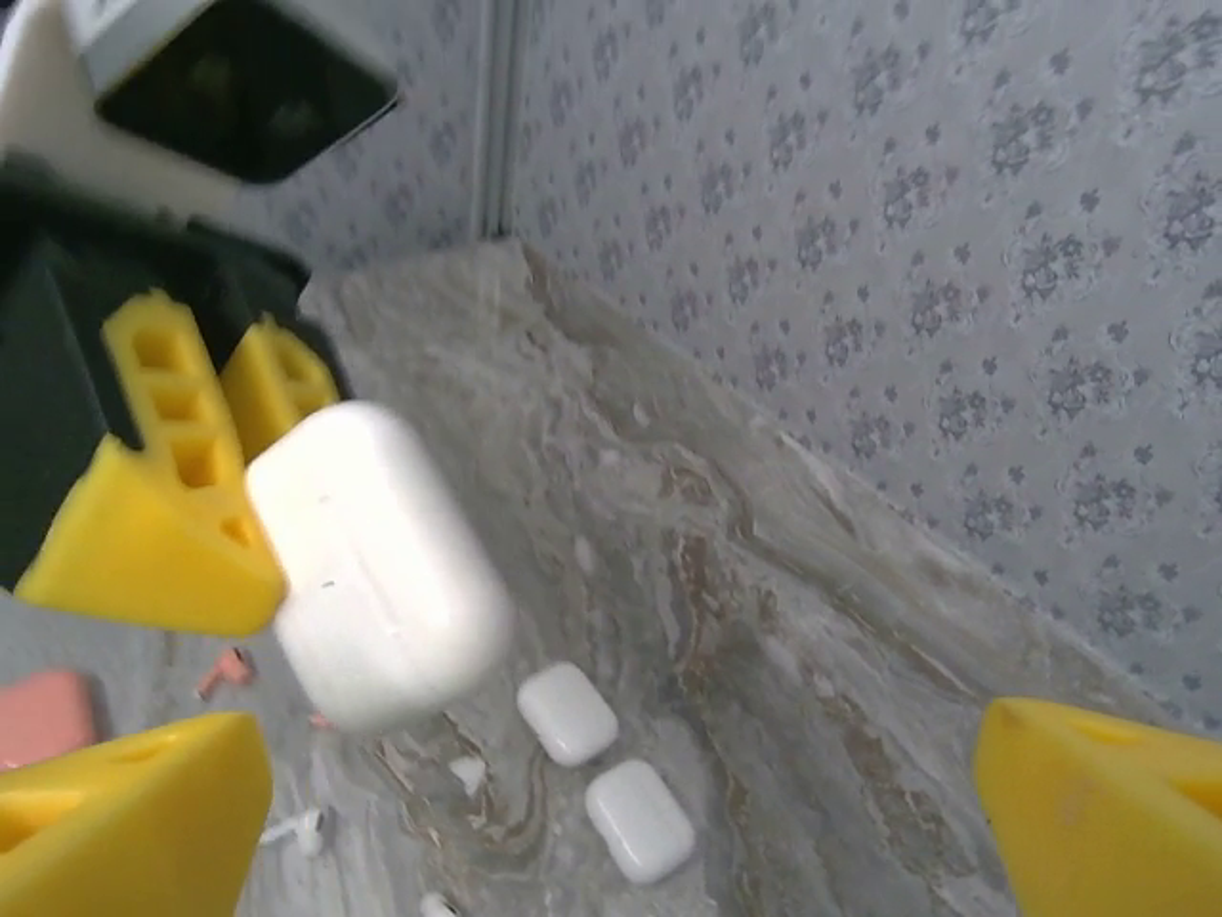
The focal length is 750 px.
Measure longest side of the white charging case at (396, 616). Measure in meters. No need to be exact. About 0.06 meters, I think.
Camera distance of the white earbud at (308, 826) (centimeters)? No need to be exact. It's 37 centimeters away.
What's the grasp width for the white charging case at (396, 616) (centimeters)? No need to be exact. I'd estimate 4 centimeters.
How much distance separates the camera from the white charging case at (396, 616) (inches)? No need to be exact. 5 inches from the camera.
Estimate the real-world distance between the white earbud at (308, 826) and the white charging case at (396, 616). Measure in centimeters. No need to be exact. It comes to 31 centimeters.
